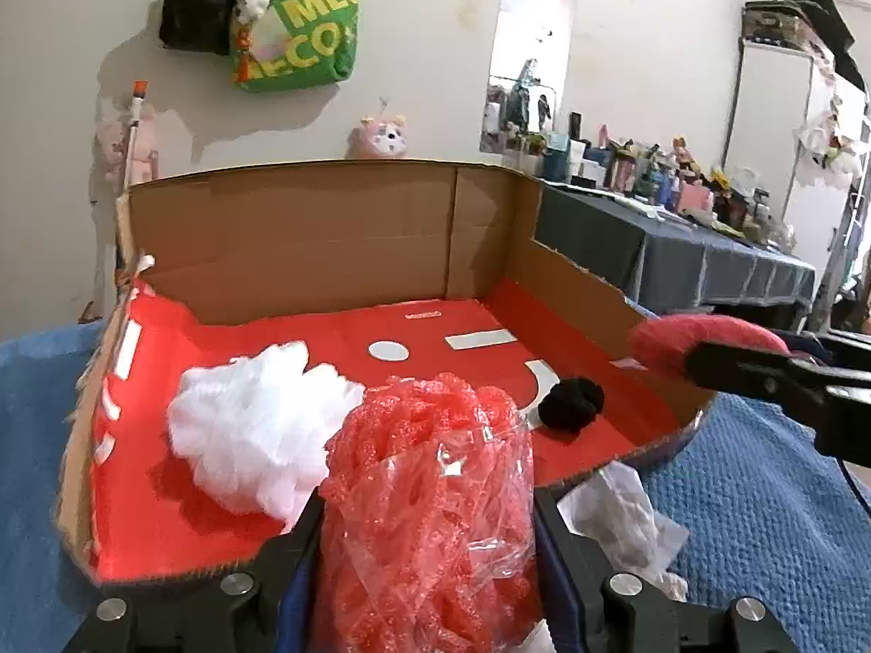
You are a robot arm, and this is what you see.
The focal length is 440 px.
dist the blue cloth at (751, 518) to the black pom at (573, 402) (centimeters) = 16
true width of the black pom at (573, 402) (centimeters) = 4
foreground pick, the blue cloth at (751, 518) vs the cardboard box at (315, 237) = blue cloth
